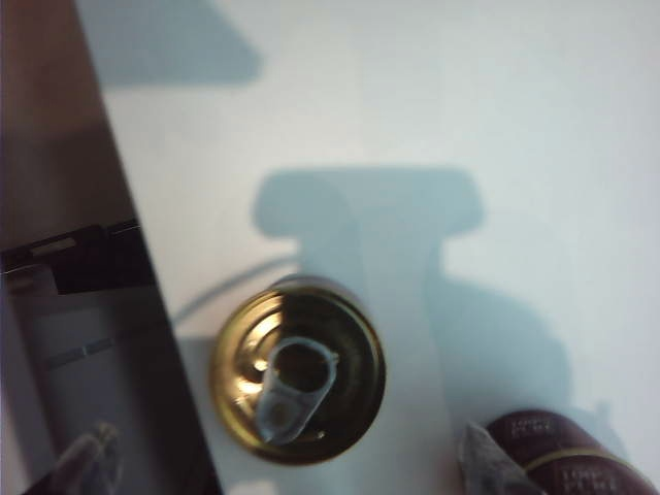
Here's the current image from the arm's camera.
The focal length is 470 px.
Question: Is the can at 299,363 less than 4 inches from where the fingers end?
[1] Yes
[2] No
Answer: [1]

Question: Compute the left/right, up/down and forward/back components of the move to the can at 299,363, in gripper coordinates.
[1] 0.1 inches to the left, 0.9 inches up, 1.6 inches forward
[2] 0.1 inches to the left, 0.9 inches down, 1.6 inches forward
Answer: [2]

